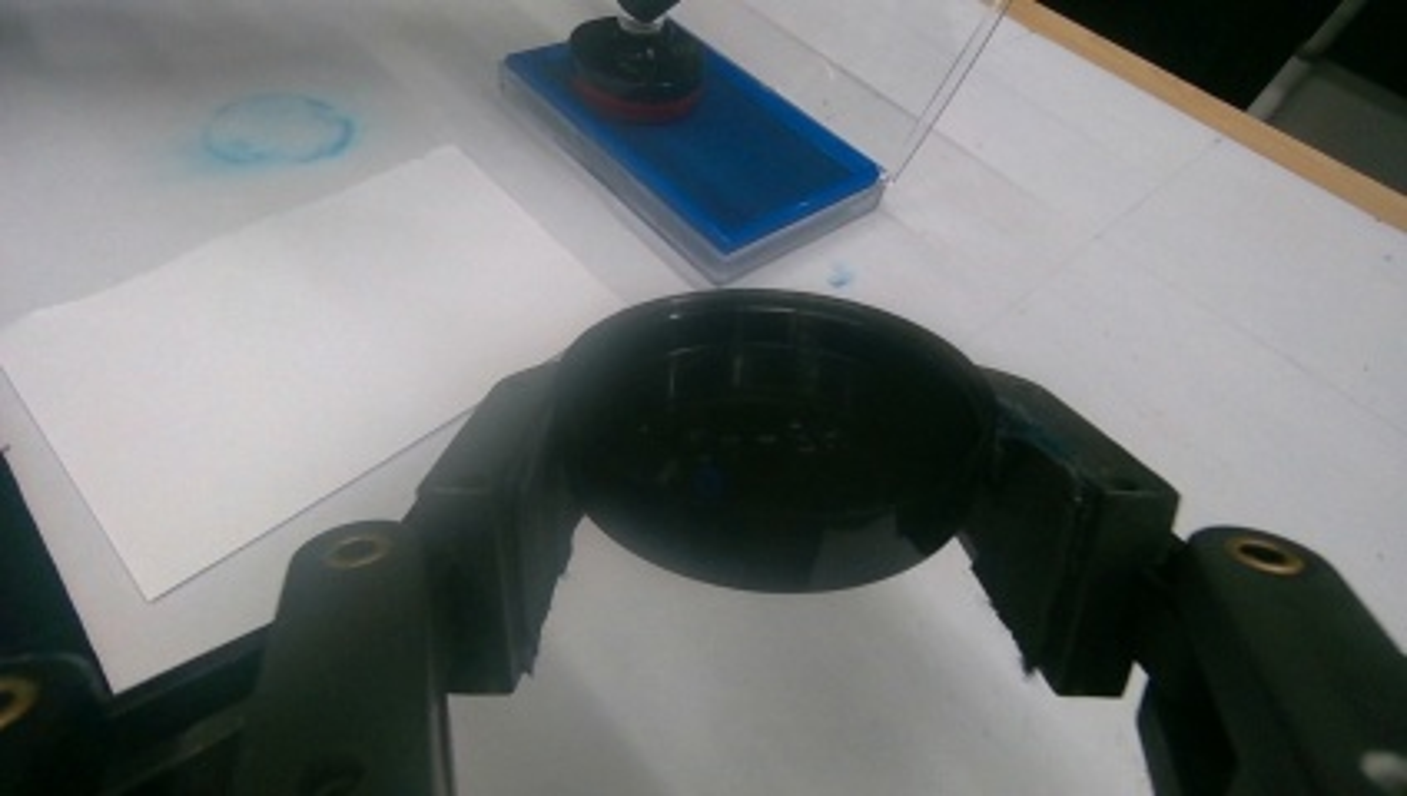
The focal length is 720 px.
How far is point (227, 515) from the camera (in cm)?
17.0
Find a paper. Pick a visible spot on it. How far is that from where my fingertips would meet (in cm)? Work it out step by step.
Where the fingertips would meet: pixel (759, 440), depth ~ 11.2 cm
Paper: pixel (300, 349), depth ~ 20.3 cm
Ahead = object depth - fingertip depth = 20.3 - 11.2 = 9.1 cm
Right of the fingertips ~ -12.2 cm
Down from the fingertips ~ -2.0 cm
Straight-line distance = sqrt(ahead**2 + right**2 + down**2) = sqrt(9.1**2 + (-12.2)**2 + (-2.0)**2) = 15.4 cm
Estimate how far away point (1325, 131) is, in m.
1.32
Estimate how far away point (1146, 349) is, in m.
0.26
